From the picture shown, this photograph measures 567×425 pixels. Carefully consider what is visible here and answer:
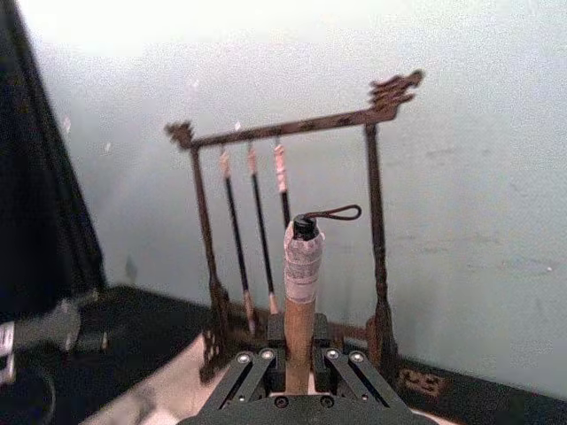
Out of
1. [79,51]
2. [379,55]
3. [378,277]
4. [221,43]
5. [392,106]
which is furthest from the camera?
[79,51]

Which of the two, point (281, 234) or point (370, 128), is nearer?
point (370, 128)

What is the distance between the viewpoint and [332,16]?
1.438 feet

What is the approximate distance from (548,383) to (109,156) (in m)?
0.921

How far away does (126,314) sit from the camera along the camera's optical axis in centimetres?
78.0

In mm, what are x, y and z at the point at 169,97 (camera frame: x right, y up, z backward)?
(-213, 219, -662)

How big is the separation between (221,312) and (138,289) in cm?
50.9

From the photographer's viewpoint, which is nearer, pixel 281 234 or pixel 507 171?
pixel 507 171

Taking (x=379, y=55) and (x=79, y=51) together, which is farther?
(x=79, y=51)

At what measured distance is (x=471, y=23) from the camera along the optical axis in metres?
0.354

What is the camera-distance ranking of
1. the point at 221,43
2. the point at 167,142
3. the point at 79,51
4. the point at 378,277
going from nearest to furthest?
the point at 378,277, the point at 221,43, the point at 167,142, the point at 79,51

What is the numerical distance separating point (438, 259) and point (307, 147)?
0.234 m

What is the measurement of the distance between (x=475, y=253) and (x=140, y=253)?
29.92 inches

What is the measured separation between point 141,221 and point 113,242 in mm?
176

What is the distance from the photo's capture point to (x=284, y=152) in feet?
1.758

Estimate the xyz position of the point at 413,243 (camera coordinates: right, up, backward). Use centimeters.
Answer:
(17.1, -4.0, -45.2)

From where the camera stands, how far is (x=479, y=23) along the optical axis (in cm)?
35.1

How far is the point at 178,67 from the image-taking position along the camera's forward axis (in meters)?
0.625

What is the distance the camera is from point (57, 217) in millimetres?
952

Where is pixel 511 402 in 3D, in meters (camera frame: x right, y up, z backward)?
(0.263, -0.217, -0.396)

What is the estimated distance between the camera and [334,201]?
1.662 feet

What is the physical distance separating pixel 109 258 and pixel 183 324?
44.2 centimetres

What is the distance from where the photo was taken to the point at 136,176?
2.634 ft
